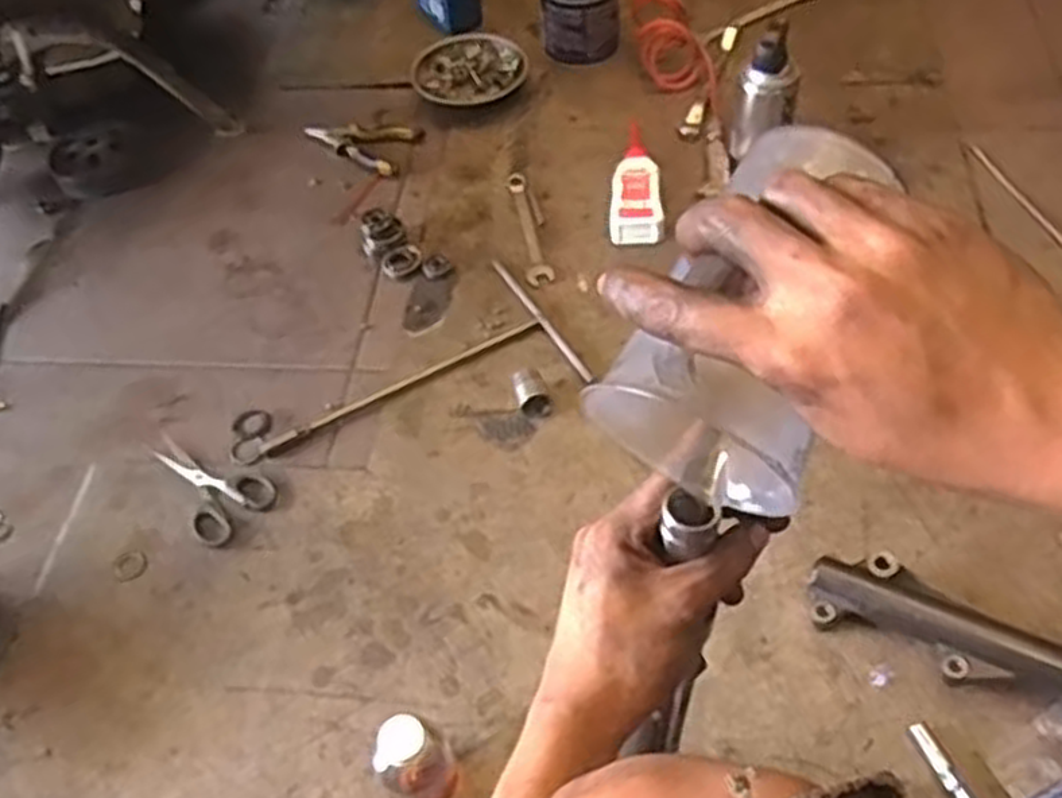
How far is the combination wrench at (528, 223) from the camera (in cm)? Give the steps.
Edges: (514, 172), (540, 286)
True size across the line of sight ≈ 13.5 cm
Size in pixels = sqrt((540 - 514)^2 + (286 - 172)^2) = 117 px
Focal length ≈ 980 px
Distance from the camera = focal length * true size / size in pixels = 980 * 13.5 / 117 = 113.1 cm
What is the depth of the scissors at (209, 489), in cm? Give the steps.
Edges: (152, 451), (276, 504)
True size across the line of sight ≈ 12.8 cm
Size in pixels = sqrt((276 - 152)^2 + (504 - 451)^2) = 135 px
Distance from the camera = focal length * true size / size in pixels = 980 * 12.8 / 135 = 92.9 cm
